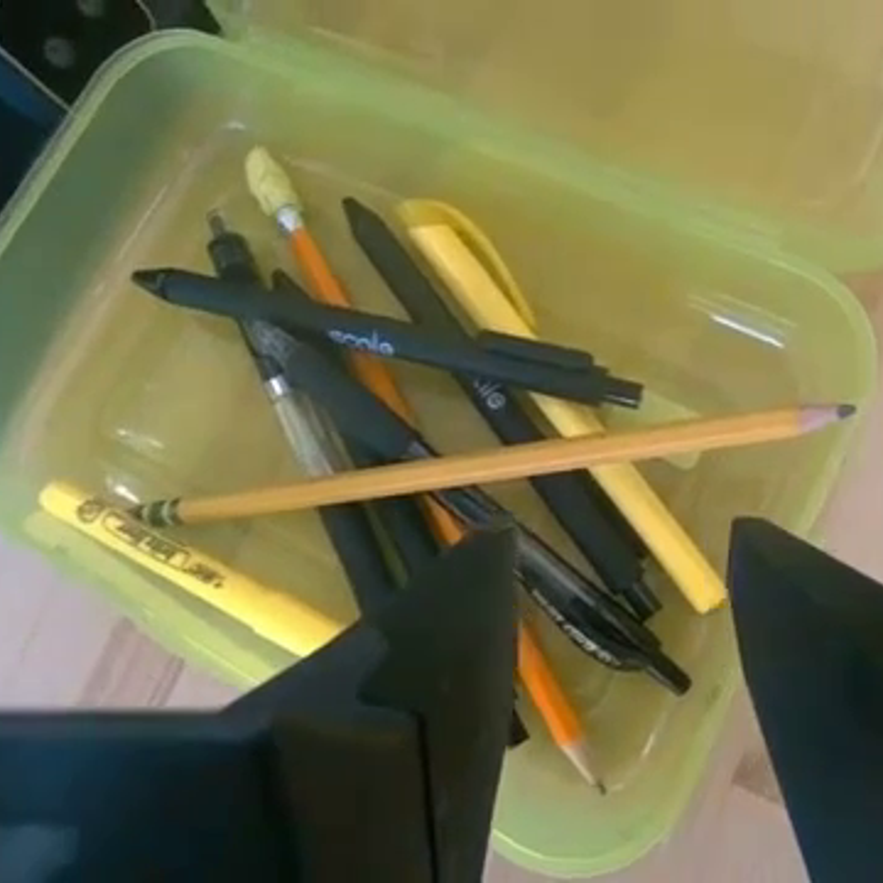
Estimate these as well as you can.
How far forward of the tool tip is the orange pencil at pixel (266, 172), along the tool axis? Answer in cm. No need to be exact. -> About 15 centimeters
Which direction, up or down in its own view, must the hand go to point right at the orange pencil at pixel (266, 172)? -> Up
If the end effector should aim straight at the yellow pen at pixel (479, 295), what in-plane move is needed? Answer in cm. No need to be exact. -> 3 centimeters left and 2 centimeters up
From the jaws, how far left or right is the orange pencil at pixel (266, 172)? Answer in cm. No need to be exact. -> 9 centimeters left
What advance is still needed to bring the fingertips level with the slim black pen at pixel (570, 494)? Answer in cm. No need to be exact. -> About 8 centimeters
